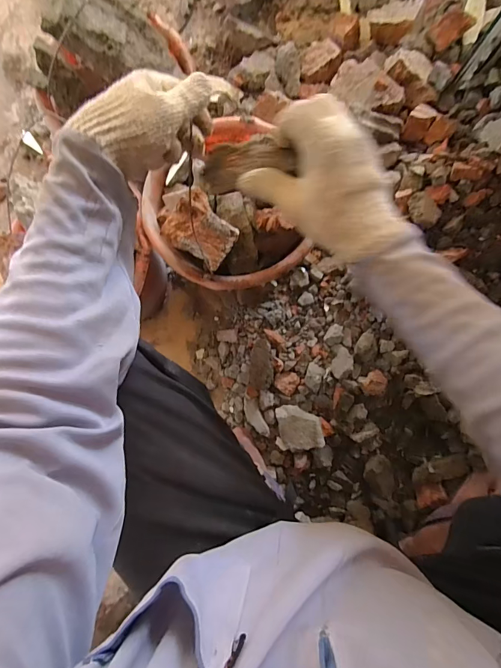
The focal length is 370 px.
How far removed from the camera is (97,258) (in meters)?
0.292

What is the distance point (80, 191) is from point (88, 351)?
0.394 ft

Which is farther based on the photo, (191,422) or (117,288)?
(191,422)

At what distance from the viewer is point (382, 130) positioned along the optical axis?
575 mm

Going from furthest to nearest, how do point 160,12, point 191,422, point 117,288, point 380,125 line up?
point 160,12, point 380,125, point 191,422, point 117,288

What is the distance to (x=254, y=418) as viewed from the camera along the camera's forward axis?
63.0 cm

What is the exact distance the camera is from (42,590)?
18.5 centimetres

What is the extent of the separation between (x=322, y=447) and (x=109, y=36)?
0.656 metres

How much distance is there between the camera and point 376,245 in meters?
0.291

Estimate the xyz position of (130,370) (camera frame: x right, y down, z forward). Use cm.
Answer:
(-10.4, 3.2, 32.1)

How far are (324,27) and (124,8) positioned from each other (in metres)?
0.366

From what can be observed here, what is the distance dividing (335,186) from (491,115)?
0.438 m

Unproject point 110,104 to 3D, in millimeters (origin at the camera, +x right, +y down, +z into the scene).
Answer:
(-107, -176, 286)

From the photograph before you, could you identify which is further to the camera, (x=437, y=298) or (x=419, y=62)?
(x=419, y=62)

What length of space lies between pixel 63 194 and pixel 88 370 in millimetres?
130

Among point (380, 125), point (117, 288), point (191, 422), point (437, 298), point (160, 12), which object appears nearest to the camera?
point (437, 298)

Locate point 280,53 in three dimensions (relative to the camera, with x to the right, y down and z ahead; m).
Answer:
(0.052, -0.477, 0.631)

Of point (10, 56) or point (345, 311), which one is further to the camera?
point (10, 56)

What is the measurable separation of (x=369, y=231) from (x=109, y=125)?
0.704ft

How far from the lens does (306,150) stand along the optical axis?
29.7 cm

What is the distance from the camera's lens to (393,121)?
0.587 m

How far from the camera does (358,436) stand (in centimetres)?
60.0

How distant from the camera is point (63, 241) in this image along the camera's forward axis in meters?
0.270
